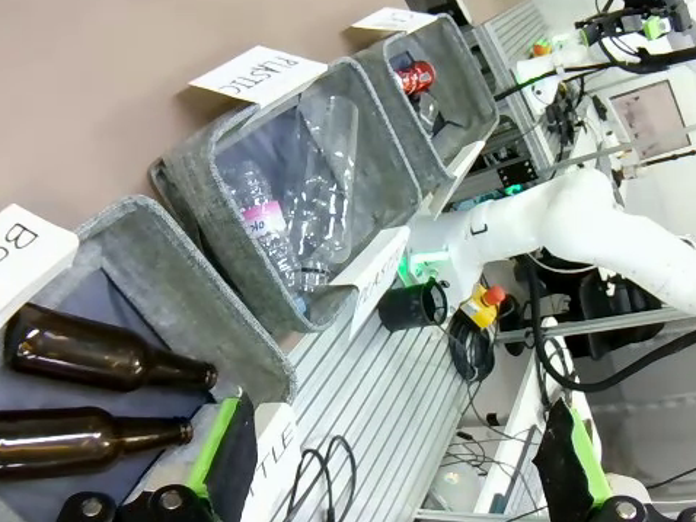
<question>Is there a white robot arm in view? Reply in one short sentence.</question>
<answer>Yes, a white robot arm is in view.</answer>
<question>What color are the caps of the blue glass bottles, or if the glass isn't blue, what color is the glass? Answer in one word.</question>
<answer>Brown</answer>
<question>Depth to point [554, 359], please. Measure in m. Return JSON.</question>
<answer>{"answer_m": 1.279}</answer>
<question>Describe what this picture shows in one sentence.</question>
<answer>A gripper with green-edged fingers is seen near gray fabric bins with paper labels that hold brown bottles, clear plastic bottles and a red can, with a white robot arm and cables nearby.</answer>
